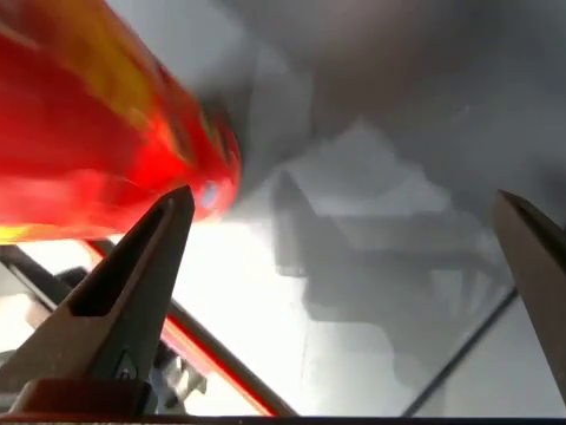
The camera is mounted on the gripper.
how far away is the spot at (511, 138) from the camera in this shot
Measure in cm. 18.7 centimeters
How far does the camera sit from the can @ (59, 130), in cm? 8.3 centimeters
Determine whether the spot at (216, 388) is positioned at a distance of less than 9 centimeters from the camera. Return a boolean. False
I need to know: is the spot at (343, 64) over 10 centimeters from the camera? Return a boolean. True
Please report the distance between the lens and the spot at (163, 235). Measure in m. 0.103 meters
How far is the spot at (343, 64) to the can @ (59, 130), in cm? 15.3 centimeters
